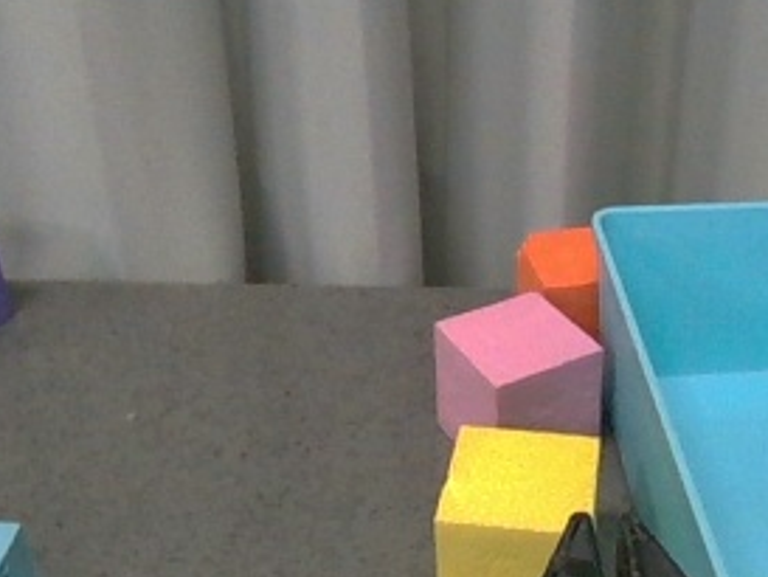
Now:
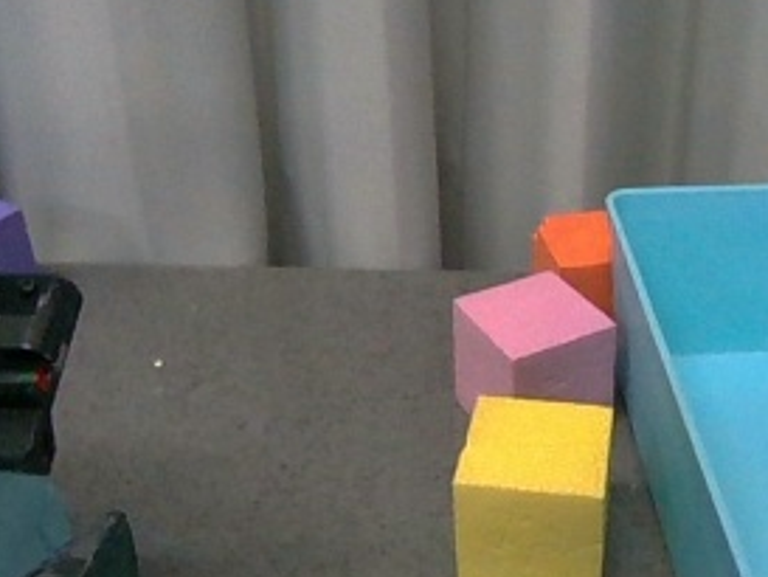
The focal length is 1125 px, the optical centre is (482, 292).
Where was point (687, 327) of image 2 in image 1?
[675, 349]
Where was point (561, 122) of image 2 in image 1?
[545, 134]
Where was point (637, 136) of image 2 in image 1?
[623, 146]
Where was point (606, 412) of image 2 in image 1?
[592, 442]
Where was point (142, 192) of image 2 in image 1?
[114, 207]
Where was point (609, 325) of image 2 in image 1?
[595, 349]
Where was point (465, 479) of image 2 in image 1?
[447, 517]
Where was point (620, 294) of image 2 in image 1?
[606, 315]
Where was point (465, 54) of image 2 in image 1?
[446, 65]
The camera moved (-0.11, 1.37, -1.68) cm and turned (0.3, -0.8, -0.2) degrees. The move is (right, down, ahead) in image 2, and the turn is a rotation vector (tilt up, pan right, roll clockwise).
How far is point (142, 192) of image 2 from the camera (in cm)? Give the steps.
Same point in image 1: (114, 207)
Lens distortion: small
With the camera's turn undone = (114, 207) rotated by (-0.3, 0.8, 0.2) degrees = (132, 212)
Shift in y = 212 − 192 = 20 px
Pixels from centre = 212 − 292 = -80 px
Depth = (focal length × move down − pixels from centre × move ahead) ÷ shift = (1125 × 1.37 − (-80) × (-1.68)) ÷ 20 = (1541.25 − 134.4) ÷ 20 = 1406.85 ÷ 20 = 70.3 cm
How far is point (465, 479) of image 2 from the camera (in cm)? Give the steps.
Same point in image 1: (447, 517)
Lens distortion: small
With the camera's turn undone = (447, 517) rotated by (-0.3, 0.8, 0.2) degrees = (462, 523)
Shift in y = 523 − 479 = 44 px
Pixels from centre = 523 − 292 = 231 px
Depth = (focal length × move down − pixels from centre × move ahead) ÷ shift = (1125 × 1.37 − 231 × (-1.68)) ÷ 44 = (1541.25 − (-388.08)) ÷ 44 = 1929.33 ÷ 44 = 43.8 cm
